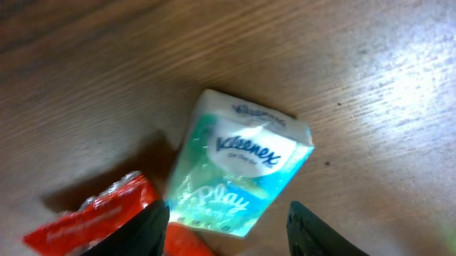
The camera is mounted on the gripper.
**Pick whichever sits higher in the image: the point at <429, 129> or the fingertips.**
the point at <429, 129>

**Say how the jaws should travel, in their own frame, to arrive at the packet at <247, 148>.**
right by 9 mm, up by 22 mm and forward by 13 mm

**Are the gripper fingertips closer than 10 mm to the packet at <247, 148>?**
no

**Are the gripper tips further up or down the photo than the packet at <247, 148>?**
down

